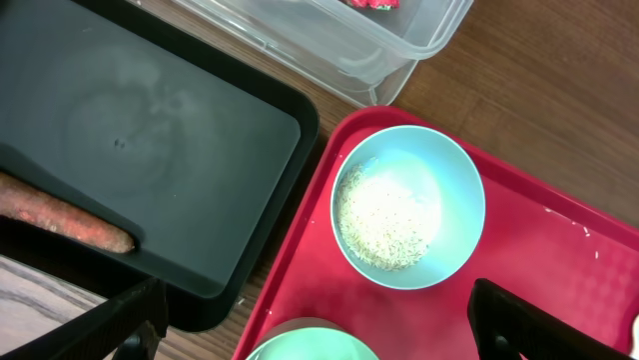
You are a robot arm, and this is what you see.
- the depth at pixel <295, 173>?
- 25.0 centimetres
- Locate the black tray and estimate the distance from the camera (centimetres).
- <151, 130>, 25.4 centimetres
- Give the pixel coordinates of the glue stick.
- glue stick not found
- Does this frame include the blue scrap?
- nope
